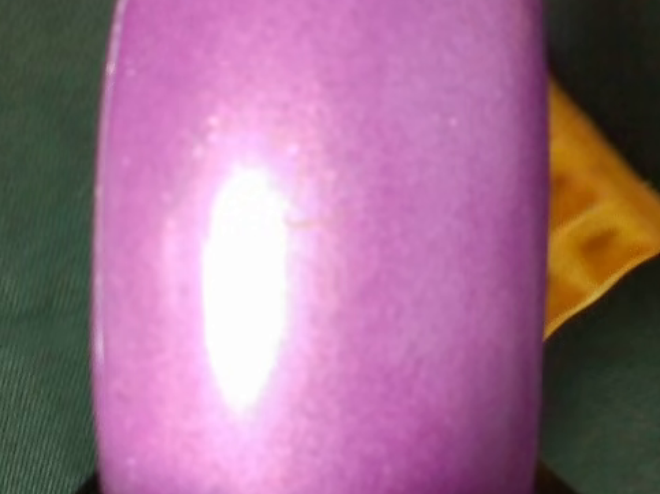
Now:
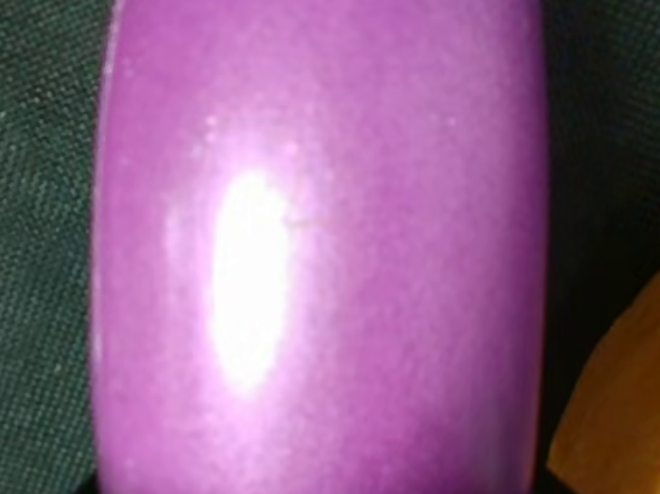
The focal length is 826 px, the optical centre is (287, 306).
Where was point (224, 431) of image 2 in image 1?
moved
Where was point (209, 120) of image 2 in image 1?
moved
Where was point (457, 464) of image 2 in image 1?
moved
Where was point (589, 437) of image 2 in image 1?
hidden
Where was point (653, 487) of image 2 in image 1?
hidden
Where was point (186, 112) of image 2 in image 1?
moved
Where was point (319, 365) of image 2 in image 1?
moved
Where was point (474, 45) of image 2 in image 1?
moved
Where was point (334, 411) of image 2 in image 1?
moved
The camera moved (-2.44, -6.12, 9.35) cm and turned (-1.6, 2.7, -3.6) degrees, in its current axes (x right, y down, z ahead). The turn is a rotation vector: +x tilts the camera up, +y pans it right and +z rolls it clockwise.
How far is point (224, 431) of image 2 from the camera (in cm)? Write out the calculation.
Match in image 1: it moved, so can't triangulate
Estimated depth: about 7.9 cm
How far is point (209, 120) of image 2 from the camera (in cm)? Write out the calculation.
Match in image 1: it moved, so can't triangulate
Estimated depth: about 7.8 cm
